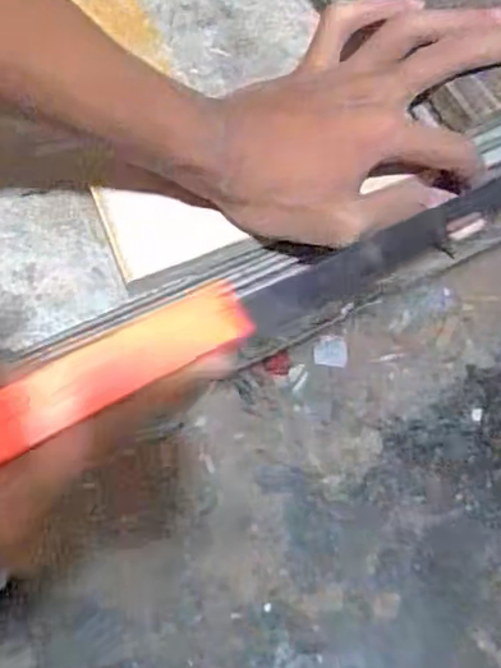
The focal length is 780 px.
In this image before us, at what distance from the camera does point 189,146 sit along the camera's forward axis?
12.41 inches

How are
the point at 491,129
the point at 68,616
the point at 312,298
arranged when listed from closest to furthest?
1. the point at 491,129
2. the point at 312,298
3. the point at 68,616

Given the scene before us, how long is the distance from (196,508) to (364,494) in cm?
23.6

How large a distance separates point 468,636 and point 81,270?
0.92 m

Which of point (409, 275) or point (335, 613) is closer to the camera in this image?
point (409, 275)

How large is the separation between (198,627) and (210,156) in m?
0.89

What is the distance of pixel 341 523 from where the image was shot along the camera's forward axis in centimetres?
114.4

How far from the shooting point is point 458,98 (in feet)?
1.22

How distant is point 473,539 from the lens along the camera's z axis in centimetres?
116.2

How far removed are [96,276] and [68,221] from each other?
35mm

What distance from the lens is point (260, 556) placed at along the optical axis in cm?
111.7

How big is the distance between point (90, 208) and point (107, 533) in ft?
2.61

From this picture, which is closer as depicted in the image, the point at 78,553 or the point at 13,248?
the point at 13,248

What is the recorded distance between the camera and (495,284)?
4.096 ft

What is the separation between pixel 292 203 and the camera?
355 mm

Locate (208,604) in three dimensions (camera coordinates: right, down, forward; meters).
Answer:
(-0.060, 0.350, 1.094)

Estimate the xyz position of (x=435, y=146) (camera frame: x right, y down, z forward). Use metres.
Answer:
(0.085, -0.088, 0.361)

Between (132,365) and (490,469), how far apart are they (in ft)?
3.26

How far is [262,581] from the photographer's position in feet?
3.63

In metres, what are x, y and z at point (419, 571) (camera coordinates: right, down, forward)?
(0.222, 0.311, 1.141)

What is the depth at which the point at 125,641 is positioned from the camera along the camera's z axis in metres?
1.07

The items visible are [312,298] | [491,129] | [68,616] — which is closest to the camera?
[491,129]

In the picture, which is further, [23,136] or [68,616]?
[68,616]
